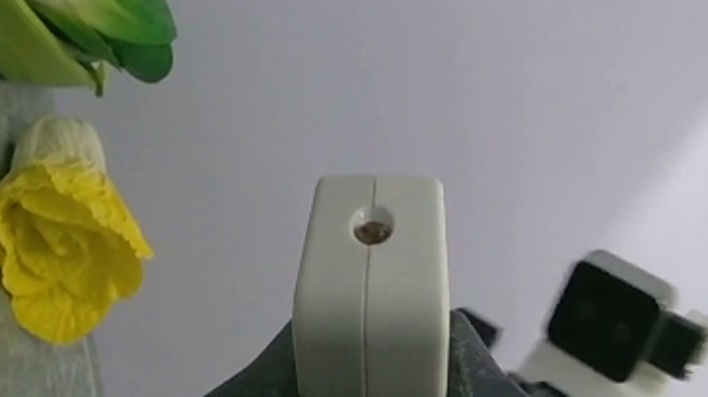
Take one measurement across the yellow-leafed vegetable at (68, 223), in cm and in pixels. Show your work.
Actual size ≈ 10.5 cm
Endpoints: (0, 270), (115, 191)
Apparent size = √((115 - 0)² + (270 - 191)²) = 140 px
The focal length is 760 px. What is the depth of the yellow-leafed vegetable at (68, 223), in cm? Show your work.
Depth = focal length × actual size / apparent size = 760 × 10.5 / 140 = 57.0 cm
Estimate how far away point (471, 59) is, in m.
0.972
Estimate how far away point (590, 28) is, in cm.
100.5
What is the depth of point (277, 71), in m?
0.933
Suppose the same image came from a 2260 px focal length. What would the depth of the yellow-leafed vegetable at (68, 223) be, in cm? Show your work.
Depth = focal length × actual size / apparent size = 2260 × 10.5 / 140 = 169.5 cm
